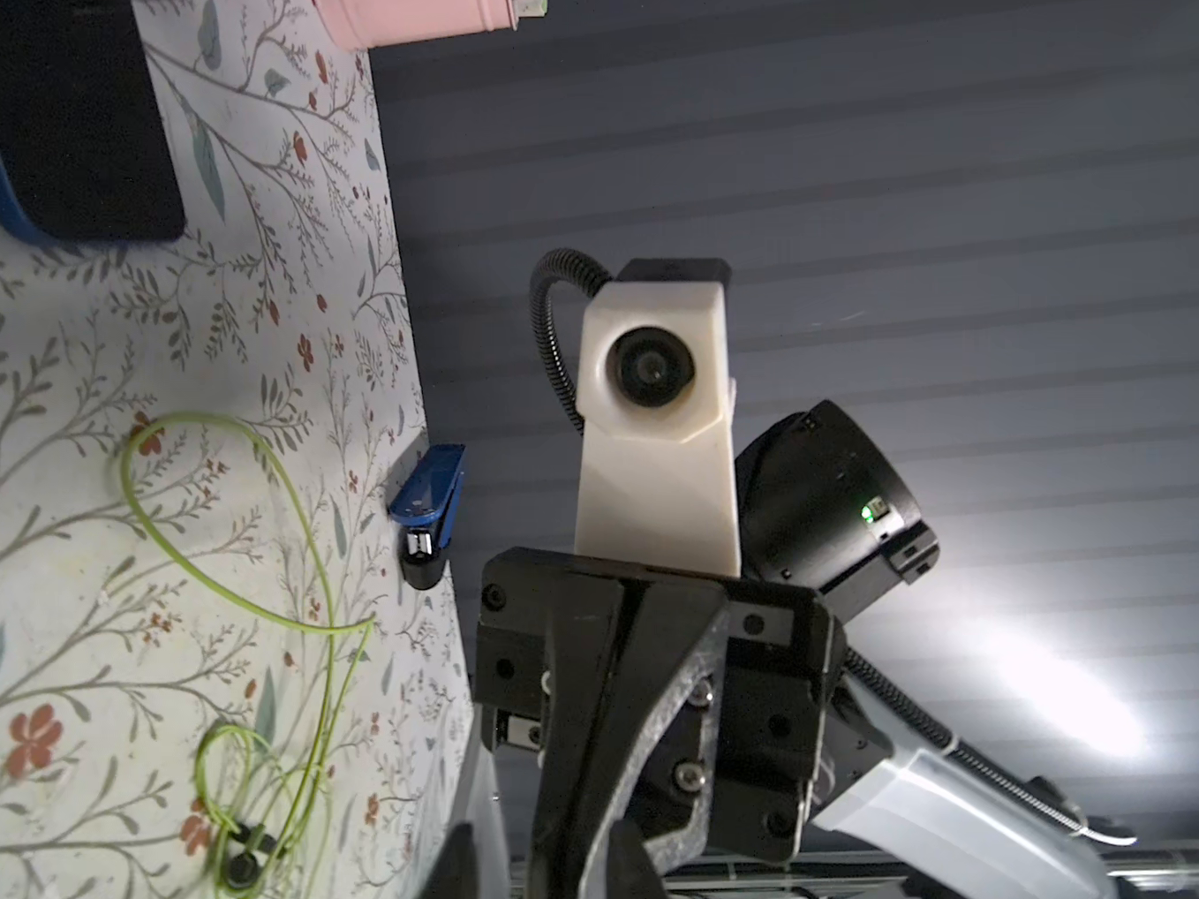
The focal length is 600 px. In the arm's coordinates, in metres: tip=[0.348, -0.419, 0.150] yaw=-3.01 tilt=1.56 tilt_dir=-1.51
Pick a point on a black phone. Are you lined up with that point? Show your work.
Black phone: at (35, 53)
Going straight down, the gripper lands at: (538, 851)
Offset right in the image ≈ -0.126 m
Offset up in the image ≈ 0.135 m
Image right, in the arm's axes = (cos(yaw), sin(yaw)) = (cos(-3.01), sin(-3.01)) = (-0.991, -0.131)
Image up, in the arm's axes = (-sin(yaw), cos(yaw)) = (0.131, -0.991)
Move = offset right · image right + offset up · image up = -0.126 · (-0.991, -0.131) + 0.135 · (0.131, -0.991) = (0.143, -0.117) m
Target = tip + move = (0.348, -0.419) + (0.143, -0.117) = (0.491, -0.536) m
Length of the move = √(0.143² + (-0.117)²) = 0.185 m
Lined up (within 0.02 m)? 0.185 ≥ 0.02, so no
